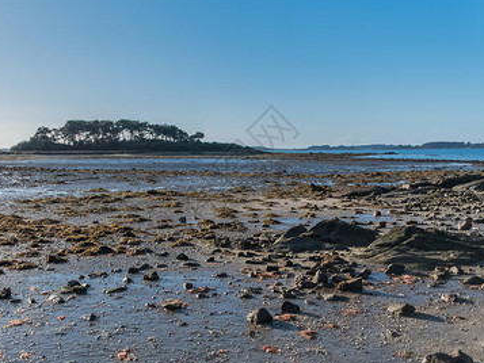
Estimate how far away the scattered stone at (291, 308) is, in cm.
789.8
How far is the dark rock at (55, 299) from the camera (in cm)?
864.1
